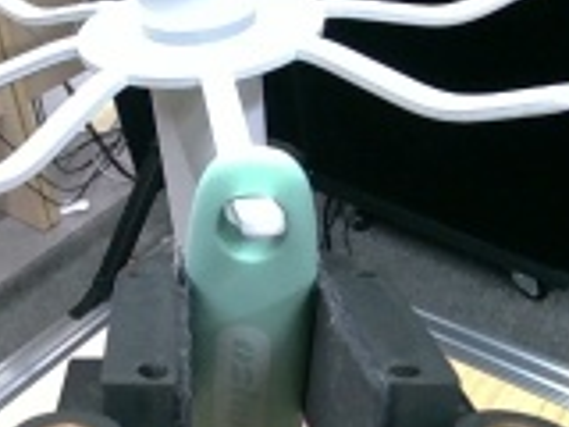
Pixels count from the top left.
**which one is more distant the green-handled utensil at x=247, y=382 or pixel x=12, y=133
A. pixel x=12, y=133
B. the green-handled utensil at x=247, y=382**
A

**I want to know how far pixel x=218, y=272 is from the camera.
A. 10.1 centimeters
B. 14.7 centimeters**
A

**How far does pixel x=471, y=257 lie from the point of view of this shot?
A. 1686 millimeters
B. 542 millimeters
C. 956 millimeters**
A

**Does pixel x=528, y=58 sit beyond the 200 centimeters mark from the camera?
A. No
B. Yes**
A

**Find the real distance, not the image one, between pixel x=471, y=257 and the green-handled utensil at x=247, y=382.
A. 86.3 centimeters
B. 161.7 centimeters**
B

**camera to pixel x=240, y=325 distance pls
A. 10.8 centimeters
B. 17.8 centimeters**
A

